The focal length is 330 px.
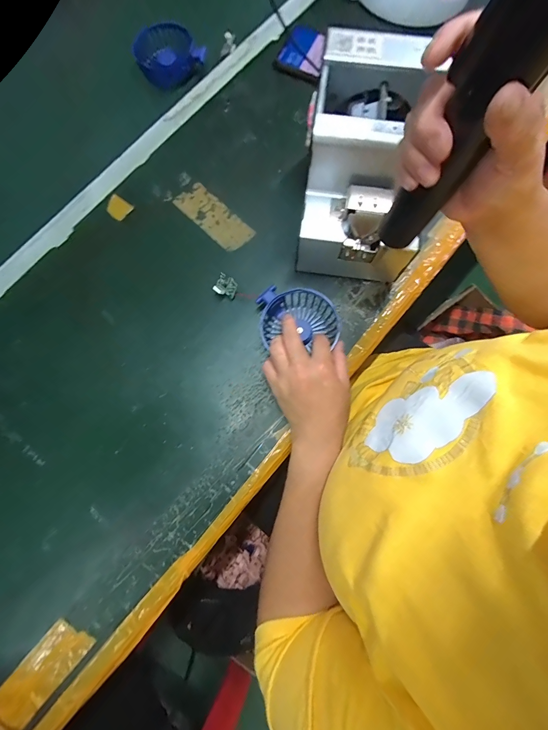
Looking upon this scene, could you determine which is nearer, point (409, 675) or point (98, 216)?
point (409, 675)

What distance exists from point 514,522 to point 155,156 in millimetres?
546

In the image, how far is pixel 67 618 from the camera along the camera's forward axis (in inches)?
13.57

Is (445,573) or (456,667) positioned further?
(445,573)

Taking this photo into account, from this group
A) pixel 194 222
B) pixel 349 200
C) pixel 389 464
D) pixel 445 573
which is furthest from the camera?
pixel 194 222

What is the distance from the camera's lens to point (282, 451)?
1.238 feet

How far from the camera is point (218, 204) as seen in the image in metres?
0.434

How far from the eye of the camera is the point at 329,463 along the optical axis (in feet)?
1.054

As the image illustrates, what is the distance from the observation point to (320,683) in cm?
23.5

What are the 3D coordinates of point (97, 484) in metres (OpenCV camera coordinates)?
(-0.203, 0.137, 0.375)

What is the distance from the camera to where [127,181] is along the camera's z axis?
17.05 inches

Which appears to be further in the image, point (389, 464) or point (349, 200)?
point (349, 200)

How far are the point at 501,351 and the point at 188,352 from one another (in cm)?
32.0

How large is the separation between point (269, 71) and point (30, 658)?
0.774 meters

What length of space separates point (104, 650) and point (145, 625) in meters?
0.043

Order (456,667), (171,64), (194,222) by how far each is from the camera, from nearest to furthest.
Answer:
(456,667), (194,222), (171,64)

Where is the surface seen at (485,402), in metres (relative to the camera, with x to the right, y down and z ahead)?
(0.158, 0.028, 0.245)

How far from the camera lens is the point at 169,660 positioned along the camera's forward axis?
86.7 centimetres

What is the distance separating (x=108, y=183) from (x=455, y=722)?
586mm

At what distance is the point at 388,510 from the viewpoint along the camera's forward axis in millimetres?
245

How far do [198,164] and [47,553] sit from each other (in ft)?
1.688

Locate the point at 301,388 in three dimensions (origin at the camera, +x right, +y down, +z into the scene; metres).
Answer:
(0.028, 0.023, 0.331)

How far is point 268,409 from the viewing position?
1.274ft
